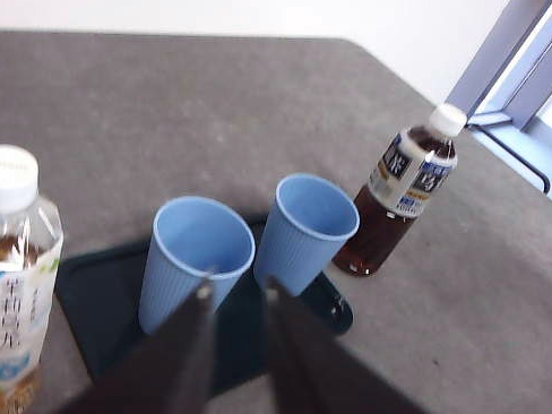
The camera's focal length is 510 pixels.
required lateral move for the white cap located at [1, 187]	left
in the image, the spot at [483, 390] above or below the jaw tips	below
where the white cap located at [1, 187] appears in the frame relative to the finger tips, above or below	above
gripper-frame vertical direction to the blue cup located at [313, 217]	down
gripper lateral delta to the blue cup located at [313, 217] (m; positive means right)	+0.074
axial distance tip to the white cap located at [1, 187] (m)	0.118
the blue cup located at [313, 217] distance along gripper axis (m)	0.367
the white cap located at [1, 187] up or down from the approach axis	down
